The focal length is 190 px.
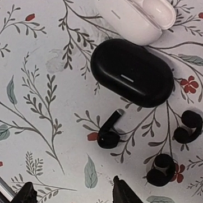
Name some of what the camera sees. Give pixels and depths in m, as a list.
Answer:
- open white case (136, 5): 0.139 m
- stem (109, 133): 0.149 m
- closed black case (132, 73): 0.133 m

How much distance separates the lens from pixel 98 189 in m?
0.157

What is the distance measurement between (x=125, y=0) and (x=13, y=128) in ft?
0.497

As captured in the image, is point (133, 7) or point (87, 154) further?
point (87, 154)

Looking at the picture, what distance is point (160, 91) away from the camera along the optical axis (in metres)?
0.133

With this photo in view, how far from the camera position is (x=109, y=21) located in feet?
0.473

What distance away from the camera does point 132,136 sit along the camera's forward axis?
0.154 m

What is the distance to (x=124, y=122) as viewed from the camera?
156 millimetres

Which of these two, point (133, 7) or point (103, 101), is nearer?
point (133, 7)

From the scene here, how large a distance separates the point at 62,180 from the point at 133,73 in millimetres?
111

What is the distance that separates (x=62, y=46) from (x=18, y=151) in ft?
0.358

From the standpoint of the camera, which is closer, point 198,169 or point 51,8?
point 198,169

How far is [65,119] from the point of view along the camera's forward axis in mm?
163

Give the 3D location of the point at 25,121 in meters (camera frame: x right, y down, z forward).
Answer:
(-0.071, 0.019, 0.168)

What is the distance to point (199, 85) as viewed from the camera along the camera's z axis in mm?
147

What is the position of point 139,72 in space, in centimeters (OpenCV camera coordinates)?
(2.7, -2.0, 13.3)

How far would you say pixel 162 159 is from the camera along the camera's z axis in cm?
14.4

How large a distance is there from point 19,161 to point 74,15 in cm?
15.0
